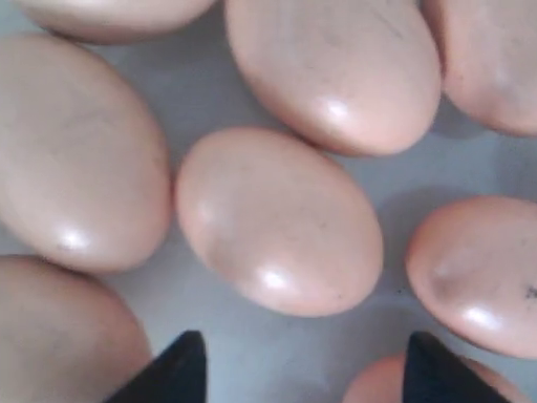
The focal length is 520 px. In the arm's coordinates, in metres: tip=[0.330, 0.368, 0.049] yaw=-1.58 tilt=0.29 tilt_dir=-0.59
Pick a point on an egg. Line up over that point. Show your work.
Egg: at (280, 220)
Going straight down, the gripper lands at: (283, 312)
Offset right in the image ≈ -0.008 m
Offset up in the image ≈ 0.034 m
Image right, in the arm's axes = (cos(yaw), sin(yaw)) = (cos(-1.58), sin(-1.58)) = (-0.009, -1.000)
Image up, in the arm's axes = (-sin(yaw), cos(yaw)) = (1.000, -0.009)
Move = offset right × image right + offset up × image up = -0.008 × (-0.009, -1.000) + 0.034 × (1.000, -0.009) = (0.034, 0.008) m
New position = tip + move = (0.330, 0.368) + (0.034, 0.008) = (0.364, 0.376) m
Distance to move = √(0.034² + 0.008²) = 0.035 m
Already lined up (within 0.02 m)? 0.035 ≥ 0.02, so no
